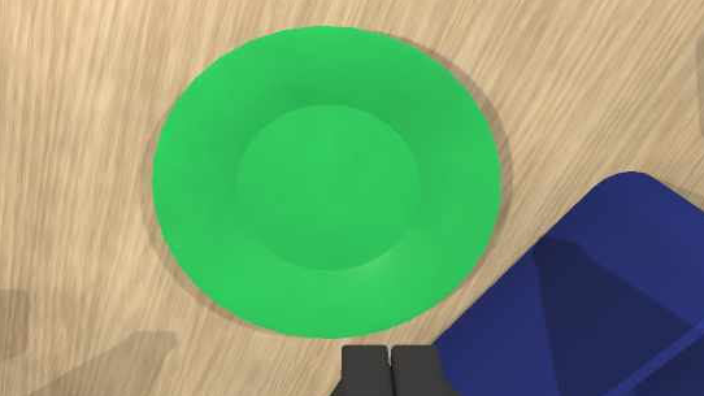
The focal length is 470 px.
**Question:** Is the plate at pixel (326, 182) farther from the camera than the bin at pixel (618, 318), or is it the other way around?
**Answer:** the plate

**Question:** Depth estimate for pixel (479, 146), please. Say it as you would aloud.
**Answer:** twenty-one centimetres

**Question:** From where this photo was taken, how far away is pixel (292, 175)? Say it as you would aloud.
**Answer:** twenty-two centimetres

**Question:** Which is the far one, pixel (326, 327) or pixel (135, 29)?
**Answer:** pixel (326, 327)

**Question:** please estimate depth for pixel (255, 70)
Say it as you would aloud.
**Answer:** nineteen centimetres

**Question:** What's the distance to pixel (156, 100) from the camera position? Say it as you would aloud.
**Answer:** twenty-one centimetres

